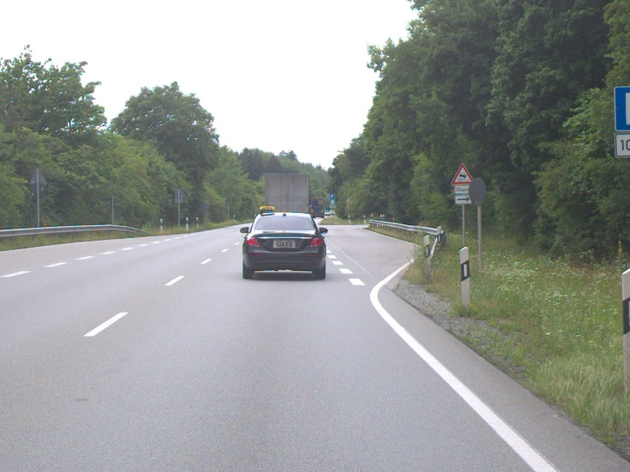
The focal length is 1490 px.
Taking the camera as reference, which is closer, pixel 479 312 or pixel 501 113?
pixel 479 312

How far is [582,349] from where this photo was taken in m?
15.4

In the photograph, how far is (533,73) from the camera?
47844 millimetres

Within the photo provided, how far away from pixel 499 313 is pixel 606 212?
2144cm

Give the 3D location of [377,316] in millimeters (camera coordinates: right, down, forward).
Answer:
(897, 1136, 21175)

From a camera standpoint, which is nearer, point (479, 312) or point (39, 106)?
point (479, 312)

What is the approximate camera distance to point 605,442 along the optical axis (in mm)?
9825

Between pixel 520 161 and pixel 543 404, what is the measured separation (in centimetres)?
4675

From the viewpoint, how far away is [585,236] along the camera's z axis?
135 feet

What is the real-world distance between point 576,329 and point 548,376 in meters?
4.07

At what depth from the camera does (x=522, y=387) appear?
12.8 metres

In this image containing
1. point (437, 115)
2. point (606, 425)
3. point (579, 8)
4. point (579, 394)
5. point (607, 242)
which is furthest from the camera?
point (437, 115)

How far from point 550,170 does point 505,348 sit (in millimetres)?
35869

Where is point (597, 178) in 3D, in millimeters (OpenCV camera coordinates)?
(7562, -1548, 39981)

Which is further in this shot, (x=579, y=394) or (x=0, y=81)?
(x=0, y=81)

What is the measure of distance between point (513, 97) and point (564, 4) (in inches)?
175

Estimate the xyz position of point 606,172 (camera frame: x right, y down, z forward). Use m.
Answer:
(7.03, -1.52, 36.04)

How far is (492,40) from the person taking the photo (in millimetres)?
54356

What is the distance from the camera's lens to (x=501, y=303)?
73.5 feet

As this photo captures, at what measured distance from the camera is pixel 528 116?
4645cm

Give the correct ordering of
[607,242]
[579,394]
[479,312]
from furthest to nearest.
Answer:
[607,242]
[479,312]
[579,394]

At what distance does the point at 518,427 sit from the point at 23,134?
207 ft

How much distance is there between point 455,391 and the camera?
12.6 metres
